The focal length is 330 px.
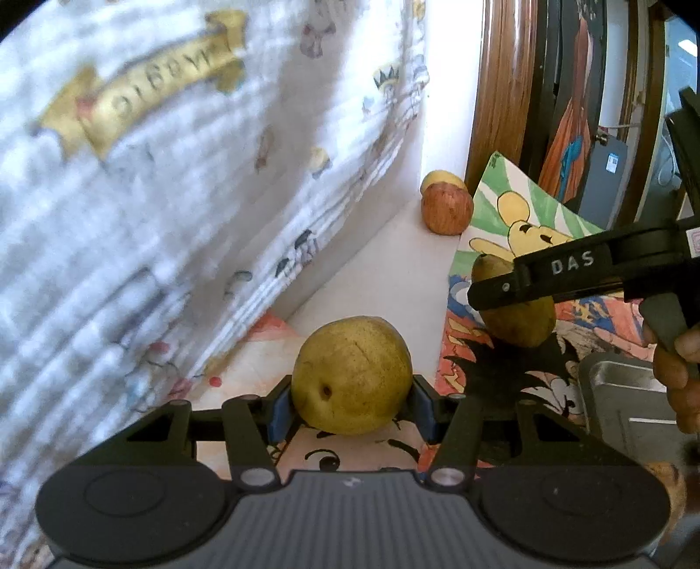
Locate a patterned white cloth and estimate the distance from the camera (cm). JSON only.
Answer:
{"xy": [175, 175], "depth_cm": 8.1}

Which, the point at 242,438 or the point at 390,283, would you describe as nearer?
the point at 242,438

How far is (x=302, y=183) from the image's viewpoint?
16.9cm

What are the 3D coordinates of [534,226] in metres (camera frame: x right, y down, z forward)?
(0.252, -0.107, 0.392)

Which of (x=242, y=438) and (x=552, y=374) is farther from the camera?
(x=552, y=374)

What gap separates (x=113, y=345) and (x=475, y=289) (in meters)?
0.198

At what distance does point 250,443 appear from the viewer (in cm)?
7.3

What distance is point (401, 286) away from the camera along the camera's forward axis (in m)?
0.283

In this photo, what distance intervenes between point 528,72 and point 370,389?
46.2 cm

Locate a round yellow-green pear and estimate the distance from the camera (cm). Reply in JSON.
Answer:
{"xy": [351, 374], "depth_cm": 11.7}

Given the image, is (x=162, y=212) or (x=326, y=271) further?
(x=326, y=271)

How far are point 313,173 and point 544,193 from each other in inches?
15.94

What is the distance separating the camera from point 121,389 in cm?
8.7

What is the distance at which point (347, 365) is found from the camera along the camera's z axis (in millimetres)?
119

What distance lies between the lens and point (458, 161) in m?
0.431

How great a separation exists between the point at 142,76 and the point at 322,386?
11.9 cm

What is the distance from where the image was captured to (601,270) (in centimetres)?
10.6

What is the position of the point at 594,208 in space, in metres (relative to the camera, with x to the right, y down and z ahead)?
(1.322, -0.520, 1.362)

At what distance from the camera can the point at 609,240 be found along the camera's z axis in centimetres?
10.1
